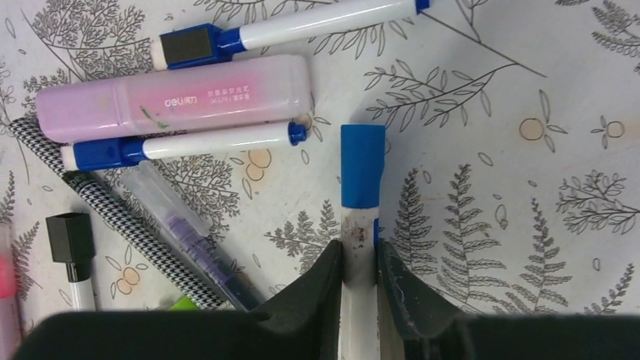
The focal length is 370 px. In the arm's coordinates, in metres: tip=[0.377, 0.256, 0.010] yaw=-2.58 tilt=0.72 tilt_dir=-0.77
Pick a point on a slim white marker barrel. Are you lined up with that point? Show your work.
Slim white marker barrel: pixel (359, 242)
Spot straight below the gripper: (360, 249)
Offset right in the picture ≈ 0.002 m
Offset up in the picture ≈ 0.006 m
Picture right, in the arm's axes = (cos(yaw), sin(yaw)) = (cos(-2.58), sin(-2.58)) = (-0.846, -0.533)
Picture up, in the arm's axes = (-sin(yaw), cos(yaw)) = (0.533, -0.846)
Move = offset right × picture right + offset up × picture up = 0.002 × (-0.846, -0.533) + 0.006 × (0.533, -0.846) = (0.002, -0.006) m
Target = tip + move = (0.377, 0.256) + (0.002, -0.006) = (0.379, 0.250) m
Distance to move = √(0.002² + (-0.006)²) = 0.006 m
Lined up (within 0.02 m)? 0.006 < 0.02, so yes
